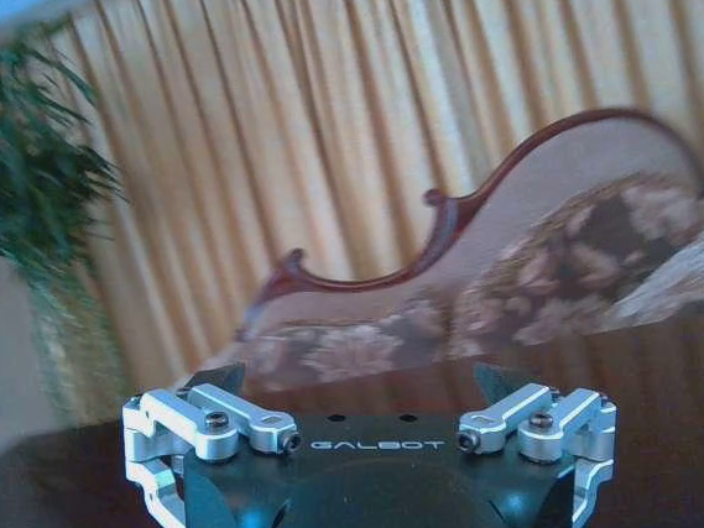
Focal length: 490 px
For this photo, is the point at <46, 246> or the point at <348, 171> closer to the camera? -> point at <46, 246>
For this photo, is the point at <394, 334> or the point at <245, 151> closer to the camera? -> point at <394, 334>
For this photo, is the point at <523, 178> or the point at <140, 170> closer to the camera? -> point at <523, 178>
